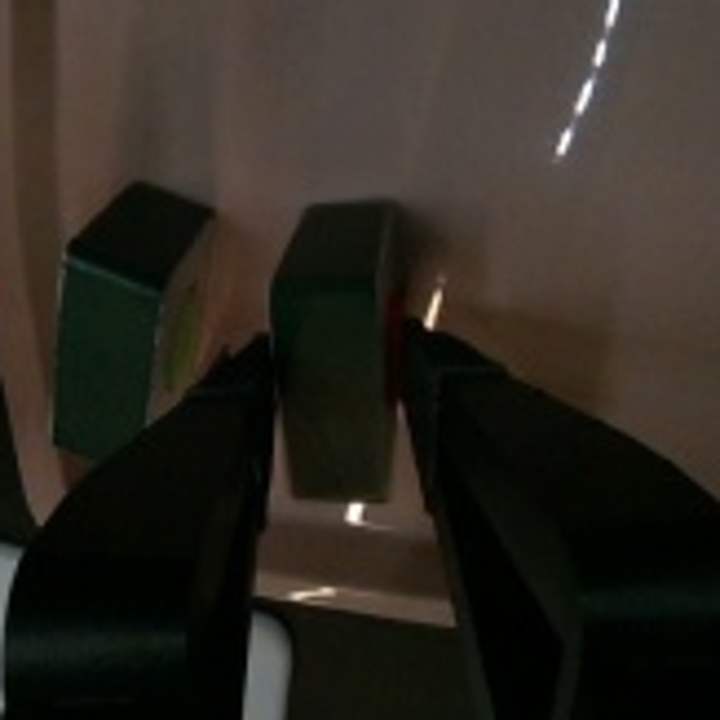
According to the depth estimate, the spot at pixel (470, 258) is 165 millimetres from the camera.
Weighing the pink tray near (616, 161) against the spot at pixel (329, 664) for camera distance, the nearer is the pink tray near (616, 161).
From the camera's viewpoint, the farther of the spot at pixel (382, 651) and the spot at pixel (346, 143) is the spot at pixel (382, 651).
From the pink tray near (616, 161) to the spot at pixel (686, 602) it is 98 millimetres.
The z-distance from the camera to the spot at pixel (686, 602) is 75 millimetres.
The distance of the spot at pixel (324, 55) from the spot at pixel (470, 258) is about 49 millimetres.
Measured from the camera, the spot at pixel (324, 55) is 151 millimetres away.
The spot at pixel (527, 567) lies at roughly 92 millimetres from the camera.
